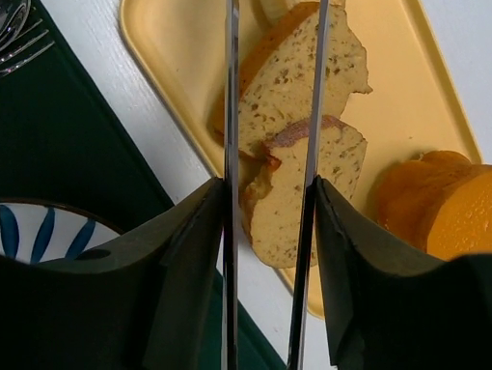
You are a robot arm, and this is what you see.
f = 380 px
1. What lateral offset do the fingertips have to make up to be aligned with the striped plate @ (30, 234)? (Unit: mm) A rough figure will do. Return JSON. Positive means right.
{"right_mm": -146}
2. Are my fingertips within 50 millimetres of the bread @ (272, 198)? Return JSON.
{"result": false}
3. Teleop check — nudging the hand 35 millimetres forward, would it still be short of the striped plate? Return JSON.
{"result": false}
